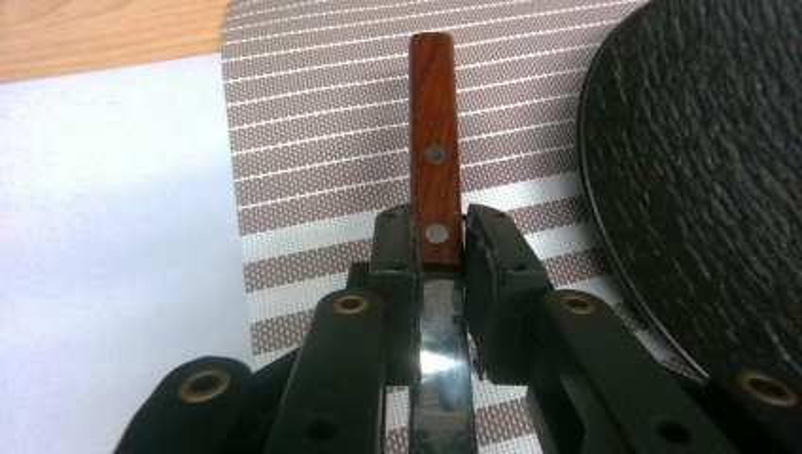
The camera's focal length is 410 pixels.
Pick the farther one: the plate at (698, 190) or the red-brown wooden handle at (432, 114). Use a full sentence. For the plate at (698, 190) versus the red-brown wooden handle at (432, 114), the deeper object is the plate.
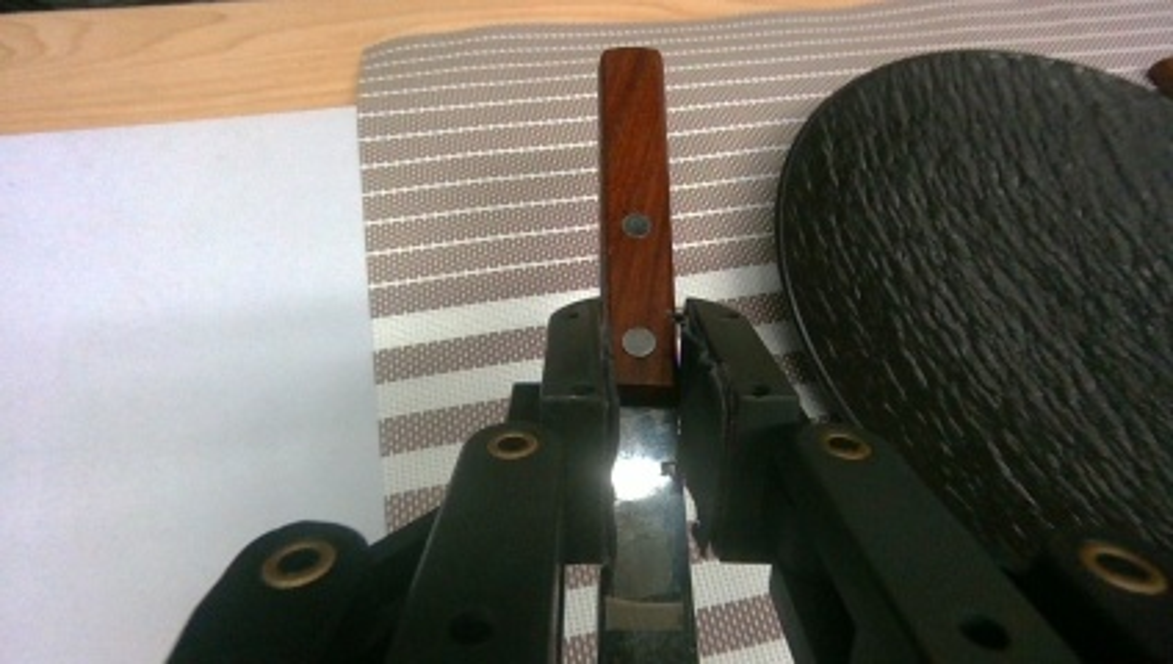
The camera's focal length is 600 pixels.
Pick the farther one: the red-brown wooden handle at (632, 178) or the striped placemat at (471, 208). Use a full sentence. For the red-brown wooden handle at (632, 178) versus the striped placemat at (471, 208), the deeper object is the striped placemat.
